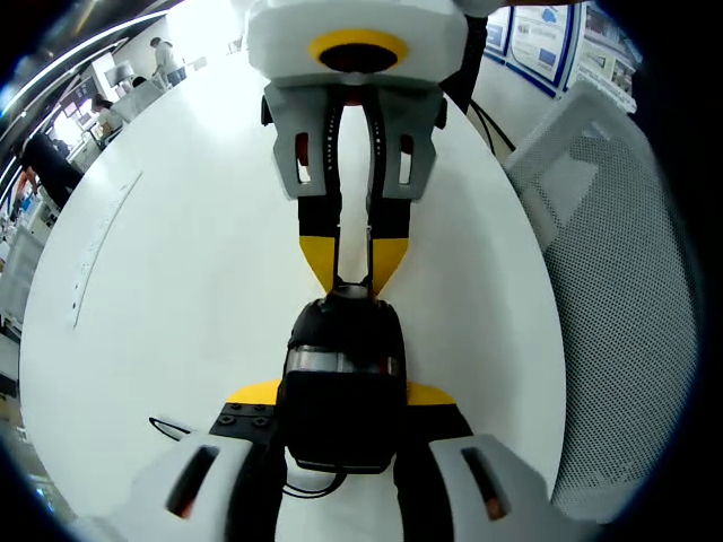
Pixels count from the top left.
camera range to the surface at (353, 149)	0.25 m
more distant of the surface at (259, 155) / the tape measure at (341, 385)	the surface at (259, 155)
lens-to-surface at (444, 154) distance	0.25 m
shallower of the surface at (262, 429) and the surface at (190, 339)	the surface at (262, 429)
